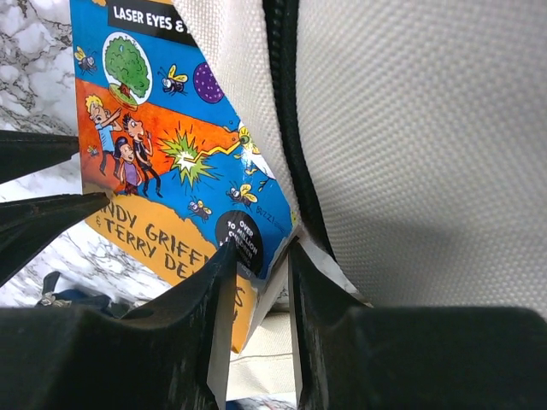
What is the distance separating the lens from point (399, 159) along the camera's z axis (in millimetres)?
61

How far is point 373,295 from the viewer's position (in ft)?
0.271

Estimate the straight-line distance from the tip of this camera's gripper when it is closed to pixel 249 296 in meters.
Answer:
0.021

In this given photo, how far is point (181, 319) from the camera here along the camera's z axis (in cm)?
6.2

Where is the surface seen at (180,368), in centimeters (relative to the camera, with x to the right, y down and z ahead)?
(-1.7, 2.9, 5.9)

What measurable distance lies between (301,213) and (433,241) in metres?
0.033

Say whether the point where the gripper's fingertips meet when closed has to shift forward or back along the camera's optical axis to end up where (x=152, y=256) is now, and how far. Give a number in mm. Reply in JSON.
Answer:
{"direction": "forward", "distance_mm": 32}

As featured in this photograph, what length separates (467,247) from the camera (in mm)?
63

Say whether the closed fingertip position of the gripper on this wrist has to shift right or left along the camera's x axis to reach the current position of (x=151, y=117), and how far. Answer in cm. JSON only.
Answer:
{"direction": "left", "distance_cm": 4.7}

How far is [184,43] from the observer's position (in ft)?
0.395

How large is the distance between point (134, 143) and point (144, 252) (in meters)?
0.063

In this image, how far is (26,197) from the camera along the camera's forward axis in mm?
276

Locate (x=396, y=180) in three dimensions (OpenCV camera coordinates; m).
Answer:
(0.023, -0.005, 0.063)

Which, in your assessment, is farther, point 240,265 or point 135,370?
point 240,265

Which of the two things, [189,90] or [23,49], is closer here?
[189,90]

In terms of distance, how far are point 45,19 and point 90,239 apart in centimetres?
15.1

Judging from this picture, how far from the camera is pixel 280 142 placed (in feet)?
0.253

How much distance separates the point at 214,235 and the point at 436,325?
0.401 ft

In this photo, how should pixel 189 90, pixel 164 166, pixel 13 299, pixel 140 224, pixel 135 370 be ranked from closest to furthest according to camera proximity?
pixel 135 370, pixel 189 90, pixel 164 166, pixel 140 224, pixel 13 299

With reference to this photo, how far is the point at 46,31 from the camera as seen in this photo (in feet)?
0.591

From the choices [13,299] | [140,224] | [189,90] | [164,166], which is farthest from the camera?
[13,299]

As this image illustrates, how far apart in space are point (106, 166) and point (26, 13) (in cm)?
9.9

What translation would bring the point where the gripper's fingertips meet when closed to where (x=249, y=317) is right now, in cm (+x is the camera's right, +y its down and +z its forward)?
(-0.6, 3.1, 0.4)

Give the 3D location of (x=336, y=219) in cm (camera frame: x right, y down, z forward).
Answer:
(1.4, 0.3, 7.7)

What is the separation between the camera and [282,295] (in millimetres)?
187

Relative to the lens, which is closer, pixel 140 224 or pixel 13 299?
pixel 140 224
